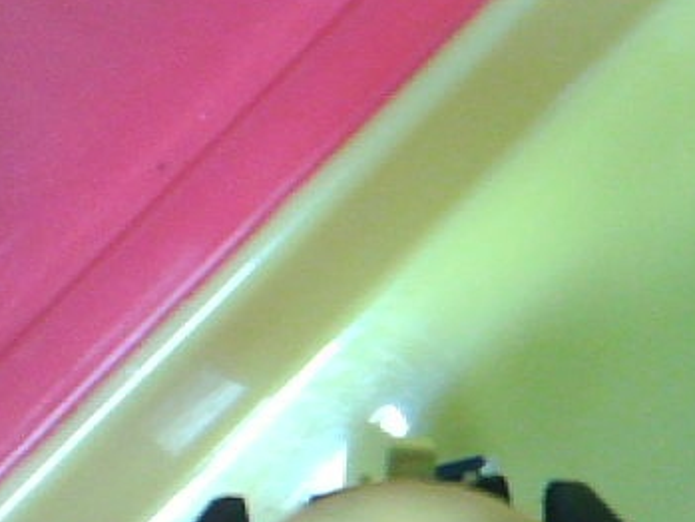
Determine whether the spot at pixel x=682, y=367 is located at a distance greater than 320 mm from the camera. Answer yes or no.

no

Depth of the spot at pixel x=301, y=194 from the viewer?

159 mm

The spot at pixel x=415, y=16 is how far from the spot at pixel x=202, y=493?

93 mm

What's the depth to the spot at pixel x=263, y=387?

176 mm

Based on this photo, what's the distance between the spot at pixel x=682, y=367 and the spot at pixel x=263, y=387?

74 mm

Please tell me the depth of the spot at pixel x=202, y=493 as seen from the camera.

179 mm

